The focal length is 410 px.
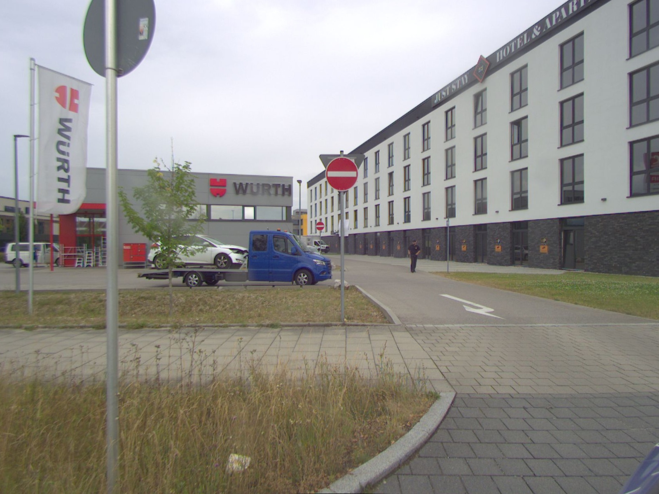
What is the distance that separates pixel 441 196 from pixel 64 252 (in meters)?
30.3

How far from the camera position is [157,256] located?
41.0ft

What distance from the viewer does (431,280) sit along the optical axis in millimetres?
17368

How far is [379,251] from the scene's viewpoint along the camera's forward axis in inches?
1957

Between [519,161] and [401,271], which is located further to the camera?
[519,161]

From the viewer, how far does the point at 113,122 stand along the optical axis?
240 cm

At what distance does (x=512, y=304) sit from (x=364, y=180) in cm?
4600

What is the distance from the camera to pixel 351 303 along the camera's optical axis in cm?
968

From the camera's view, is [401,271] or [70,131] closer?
[70,131]

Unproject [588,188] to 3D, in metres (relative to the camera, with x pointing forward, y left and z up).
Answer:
(21.11, -13.66, 2.94)

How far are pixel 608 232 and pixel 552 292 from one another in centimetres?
1173

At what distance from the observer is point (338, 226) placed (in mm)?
66393

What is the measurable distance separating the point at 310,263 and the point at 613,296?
9.97 metres

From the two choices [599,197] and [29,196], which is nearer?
[29,196]

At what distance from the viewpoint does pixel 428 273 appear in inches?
813

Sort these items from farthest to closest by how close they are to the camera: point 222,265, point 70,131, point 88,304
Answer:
1. point 222,265
2. point 88,304
3. point 70,131

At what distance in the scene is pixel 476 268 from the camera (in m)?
23.6

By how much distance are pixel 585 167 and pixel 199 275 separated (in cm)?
2057

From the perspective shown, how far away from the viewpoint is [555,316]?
289 inches

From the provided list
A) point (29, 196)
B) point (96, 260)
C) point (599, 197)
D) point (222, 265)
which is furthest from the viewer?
point (96, 260)

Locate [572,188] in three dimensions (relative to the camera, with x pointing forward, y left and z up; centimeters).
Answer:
(2276, -1380, 319)

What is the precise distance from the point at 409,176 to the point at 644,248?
25.3m

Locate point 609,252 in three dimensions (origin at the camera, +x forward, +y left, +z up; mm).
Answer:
(20062, -14020, -278)
